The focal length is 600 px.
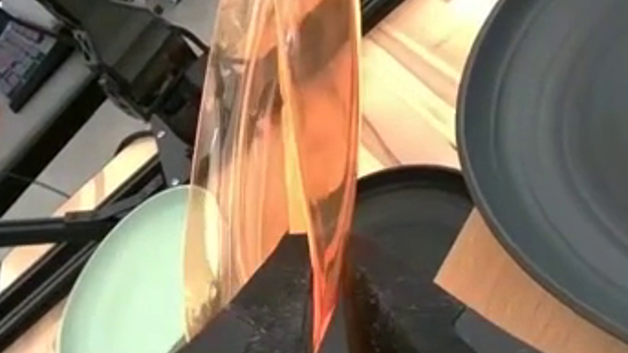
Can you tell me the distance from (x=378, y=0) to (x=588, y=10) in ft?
1.293

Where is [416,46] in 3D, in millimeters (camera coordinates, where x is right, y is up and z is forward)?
(91, 116, 533)

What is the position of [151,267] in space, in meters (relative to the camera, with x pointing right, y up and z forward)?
(-0.152, -0.085, 0.549)

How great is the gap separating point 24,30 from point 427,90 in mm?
909

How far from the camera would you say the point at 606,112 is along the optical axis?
19.3 cm

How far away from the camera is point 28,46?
1.016 meters

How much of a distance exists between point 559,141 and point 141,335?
0.408 m

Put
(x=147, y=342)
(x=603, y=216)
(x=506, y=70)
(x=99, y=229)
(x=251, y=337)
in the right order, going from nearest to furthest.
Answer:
(x=251, y=337) < (x=603, y=216) < (x=506, y=70) < (x=147, y=342) < (x=99, y=229)

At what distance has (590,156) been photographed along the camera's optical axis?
185 millimetres

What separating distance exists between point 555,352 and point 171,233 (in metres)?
0.436

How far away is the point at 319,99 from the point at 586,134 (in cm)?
10.9

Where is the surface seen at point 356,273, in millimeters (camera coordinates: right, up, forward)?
(6, -15, 95)

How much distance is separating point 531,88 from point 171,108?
444 mm

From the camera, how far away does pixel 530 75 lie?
205mm

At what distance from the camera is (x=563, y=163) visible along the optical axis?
183 mm

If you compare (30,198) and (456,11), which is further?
(30,198)

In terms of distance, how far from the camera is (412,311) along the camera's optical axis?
0.247ft

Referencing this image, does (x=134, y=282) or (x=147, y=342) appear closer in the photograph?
(x=147, y=342)

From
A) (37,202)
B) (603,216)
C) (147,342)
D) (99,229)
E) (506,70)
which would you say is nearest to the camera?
(603,216)

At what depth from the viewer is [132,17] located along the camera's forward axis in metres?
0.530

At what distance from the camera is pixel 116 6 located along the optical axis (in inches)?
20.57

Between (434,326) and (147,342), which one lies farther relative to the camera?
(147,342)

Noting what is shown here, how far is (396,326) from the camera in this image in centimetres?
7.6
